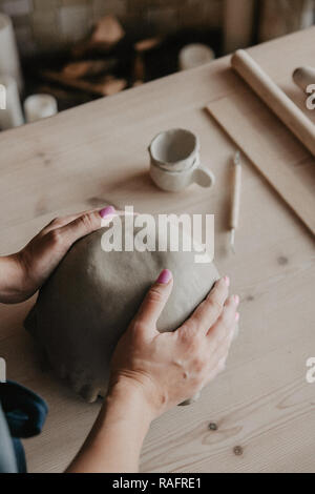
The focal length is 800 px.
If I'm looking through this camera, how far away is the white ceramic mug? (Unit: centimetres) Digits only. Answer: 114.6
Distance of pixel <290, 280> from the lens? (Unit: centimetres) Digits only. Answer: 106.4
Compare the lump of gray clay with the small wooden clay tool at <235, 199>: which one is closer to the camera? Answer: lump of gray clay
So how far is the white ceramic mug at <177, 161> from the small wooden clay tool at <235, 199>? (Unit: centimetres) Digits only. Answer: 10.0
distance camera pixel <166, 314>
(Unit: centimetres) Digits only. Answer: 93.5
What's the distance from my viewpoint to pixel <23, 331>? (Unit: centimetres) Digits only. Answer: 102.9
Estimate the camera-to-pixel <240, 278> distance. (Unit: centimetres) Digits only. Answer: 106.2
